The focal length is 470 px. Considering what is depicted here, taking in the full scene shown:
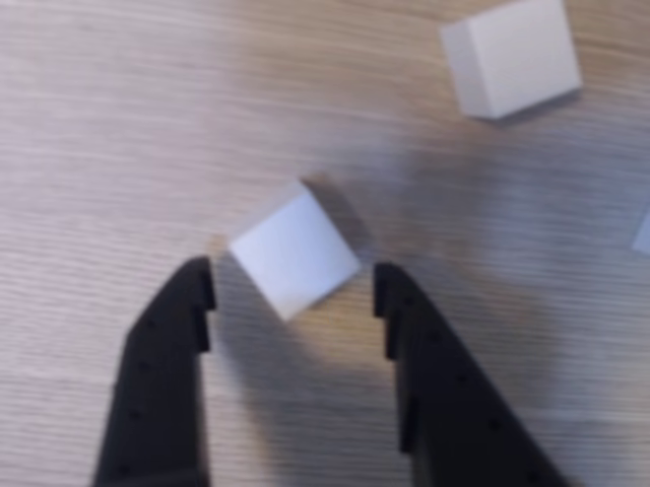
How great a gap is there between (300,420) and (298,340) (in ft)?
0.101

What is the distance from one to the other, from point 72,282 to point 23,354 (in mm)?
38

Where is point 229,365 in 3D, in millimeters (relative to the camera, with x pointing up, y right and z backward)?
(-44, -28, -143)

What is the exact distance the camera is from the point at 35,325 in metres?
0.132

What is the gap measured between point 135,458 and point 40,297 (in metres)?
0.094

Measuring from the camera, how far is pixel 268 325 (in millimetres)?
142

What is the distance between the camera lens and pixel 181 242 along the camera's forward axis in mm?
134

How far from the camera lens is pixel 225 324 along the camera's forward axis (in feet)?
0.462

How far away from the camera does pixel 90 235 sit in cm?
13.0

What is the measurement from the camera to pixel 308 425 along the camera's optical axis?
14.9 centimetres

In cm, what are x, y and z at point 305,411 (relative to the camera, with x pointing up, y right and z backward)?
(-6.2, -0.4, -14.8)

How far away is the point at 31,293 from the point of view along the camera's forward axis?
131 millimetres

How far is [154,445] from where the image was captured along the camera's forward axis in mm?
65

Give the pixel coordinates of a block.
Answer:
(296, 251)
